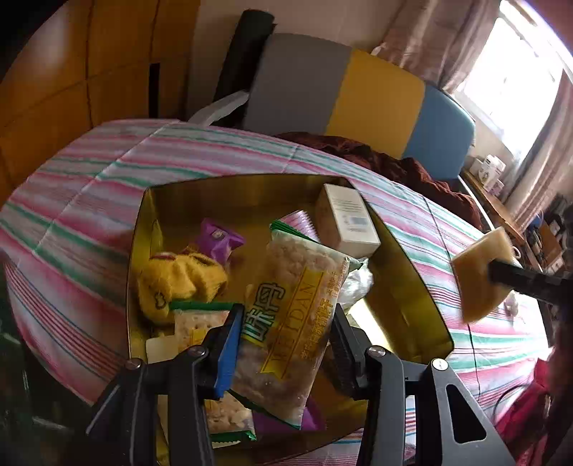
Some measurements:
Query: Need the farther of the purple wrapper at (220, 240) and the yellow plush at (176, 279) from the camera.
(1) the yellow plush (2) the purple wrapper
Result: 2
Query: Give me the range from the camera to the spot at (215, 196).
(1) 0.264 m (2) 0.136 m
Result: 1
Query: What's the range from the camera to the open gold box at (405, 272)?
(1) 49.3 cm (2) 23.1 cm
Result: 2
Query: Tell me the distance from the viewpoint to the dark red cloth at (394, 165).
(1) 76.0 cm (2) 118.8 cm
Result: 1
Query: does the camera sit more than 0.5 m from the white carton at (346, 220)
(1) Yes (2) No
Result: 2
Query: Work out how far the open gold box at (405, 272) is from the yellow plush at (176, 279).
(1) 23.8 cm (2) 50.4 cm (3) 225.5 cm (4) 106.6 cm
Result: 1
